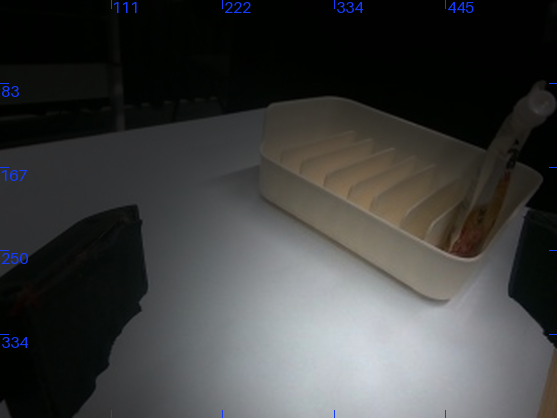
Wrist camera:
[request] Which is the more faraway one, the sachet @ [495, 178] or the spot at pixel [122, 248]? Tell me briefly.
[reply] The sachet @ [495, 178] is the farther one.
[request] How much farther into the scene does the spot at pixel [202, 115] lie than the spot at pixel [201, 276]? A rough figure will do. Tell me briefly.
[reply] Around 2.14 m deeper.
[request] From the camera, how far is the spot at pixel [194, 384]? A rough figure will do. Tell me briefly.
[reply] About 0.21 m from the camera.
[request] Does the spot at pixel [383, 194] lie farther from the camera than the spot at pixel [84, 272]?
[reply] Yes.
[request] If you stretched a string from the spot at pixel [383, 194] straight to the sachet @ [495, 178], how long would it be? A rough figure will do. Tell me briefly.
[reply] Straight line: 0.08 m.
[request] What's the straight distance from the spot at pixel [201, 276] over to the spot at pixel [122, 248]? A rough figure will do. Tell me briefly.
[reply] That's roughly 0.21 m.
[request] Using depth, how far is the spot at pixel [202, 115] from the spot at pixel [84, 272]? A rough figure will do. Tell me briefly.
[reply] Roughly 2.48 m in a straight line.
